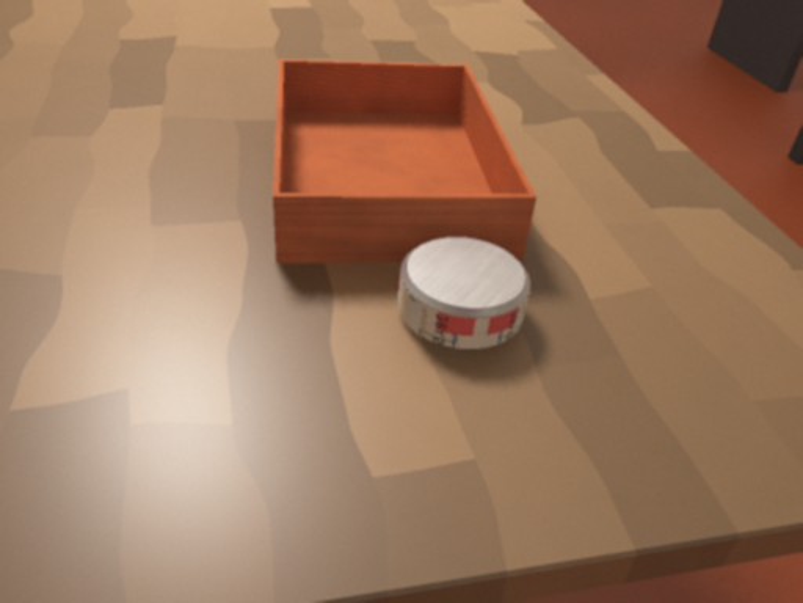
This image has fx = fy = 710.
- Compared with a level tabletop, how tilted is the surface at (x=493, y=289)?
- 0 deg.
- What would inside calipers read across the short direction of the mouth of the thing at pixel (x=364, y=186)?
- 17.6 centimetres.
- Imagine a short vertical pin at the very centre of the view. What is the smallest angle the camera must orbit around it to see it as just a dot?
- 52 deg.
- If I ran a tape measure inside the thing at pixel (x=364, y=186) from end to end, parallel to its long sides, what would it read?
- 24.8 centimetres.
